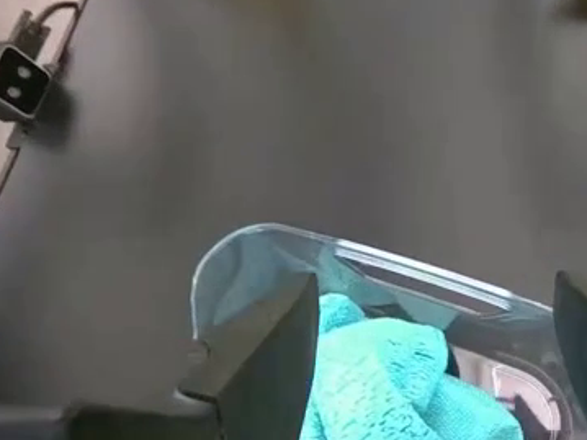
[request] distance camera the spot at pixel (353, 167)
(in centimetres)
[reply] It's roughly 34.0 cm from the lens.
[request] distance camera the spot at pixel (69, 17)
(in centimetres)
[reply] Close to 49.3 cm.
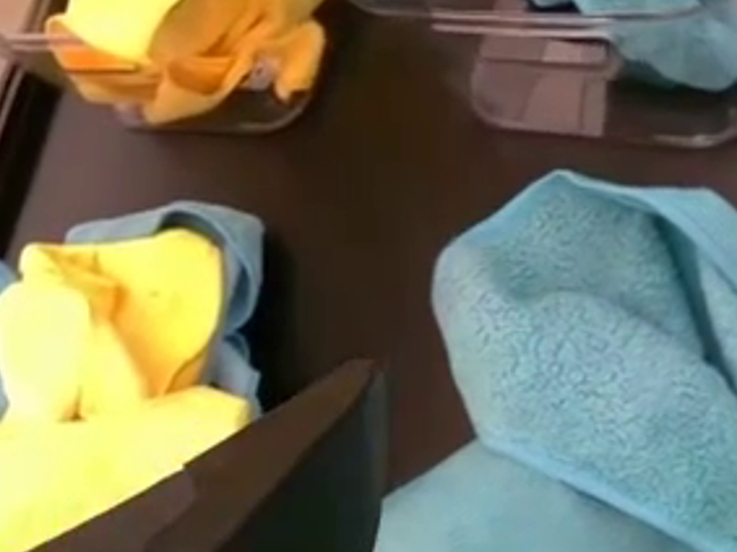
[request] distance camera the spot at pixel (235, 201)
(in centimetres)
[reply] It's roughly 47.9 cm from the lens.
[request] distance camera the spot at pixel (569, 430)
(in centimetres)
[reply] Close to 28.9 cm.
